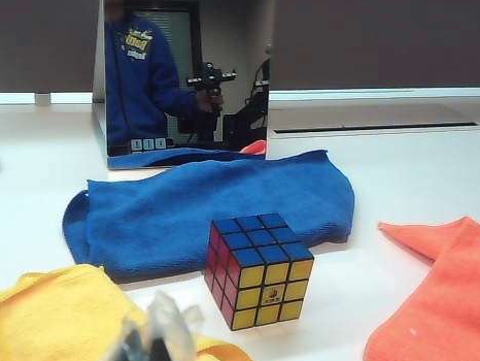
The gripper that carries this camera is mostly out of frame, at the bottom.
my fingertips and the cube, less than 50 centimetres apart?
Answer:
yes
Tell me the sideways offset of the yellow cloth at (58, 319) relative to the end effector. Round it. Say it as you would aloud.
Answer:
left: eight centimetres
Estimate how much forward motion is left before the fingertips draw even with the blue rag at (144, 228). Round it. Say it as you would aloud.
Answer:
twenty-seven centimetres
